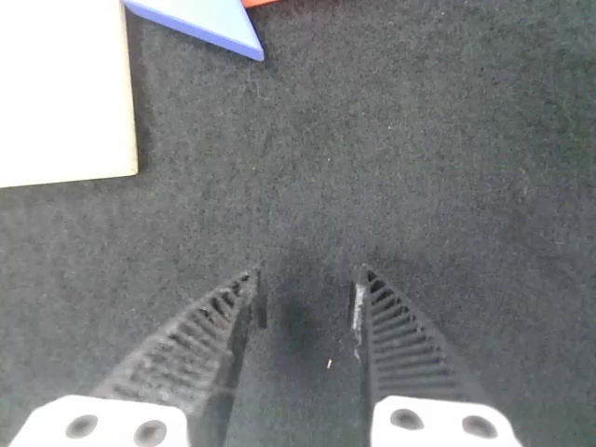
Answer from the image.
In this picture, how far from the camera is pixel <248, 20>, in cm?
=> 15.2
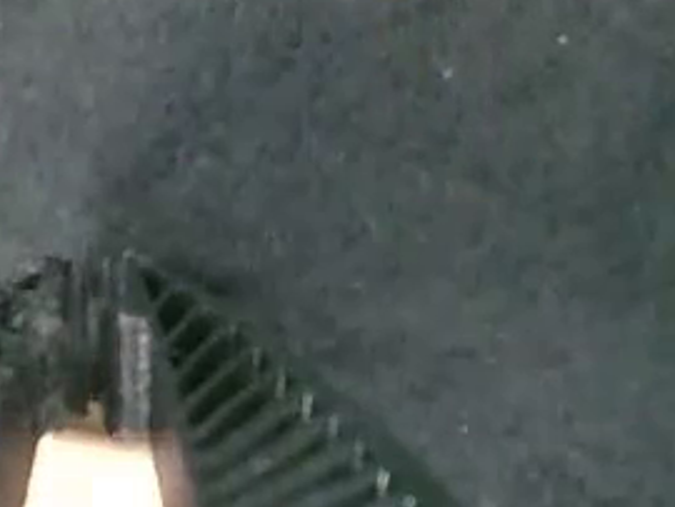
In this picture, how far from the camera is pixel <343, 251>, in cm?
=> 12.5
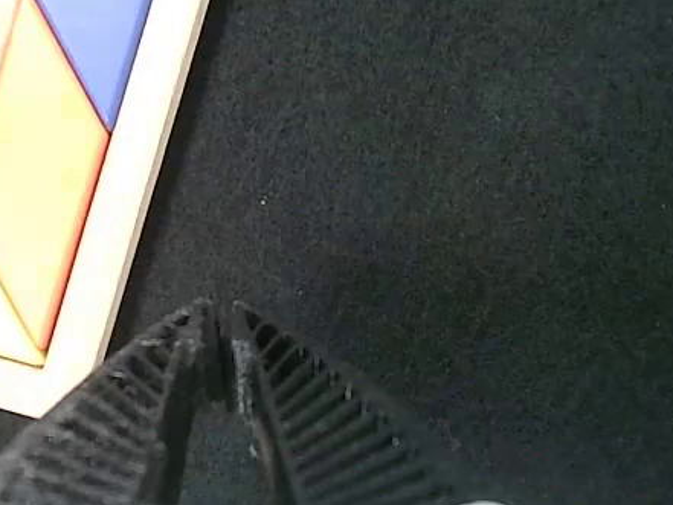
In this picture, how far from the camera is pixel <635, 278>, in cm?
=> 16.2
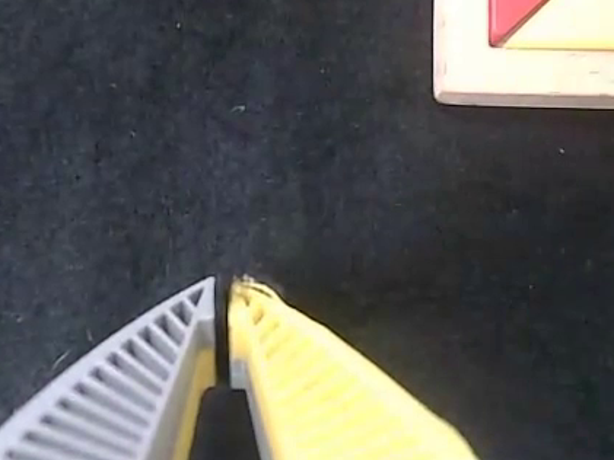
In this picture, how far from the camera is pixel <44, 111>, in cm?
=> 15.2
